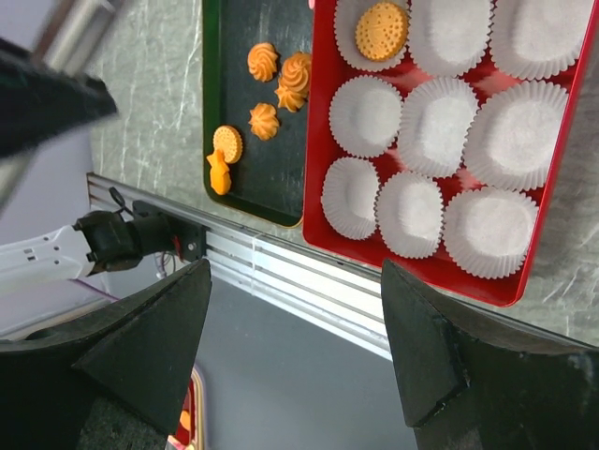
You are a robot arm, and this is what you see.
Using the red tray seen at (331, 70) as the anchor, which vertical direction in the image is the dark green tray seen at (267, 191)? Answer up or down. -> Down
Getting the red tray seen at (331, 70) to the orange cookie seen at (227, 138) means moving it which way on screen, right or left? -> Left
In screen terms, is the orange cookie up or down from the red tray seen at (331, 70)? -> Down
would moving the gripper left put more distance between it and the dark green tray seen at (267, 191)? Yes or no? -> No
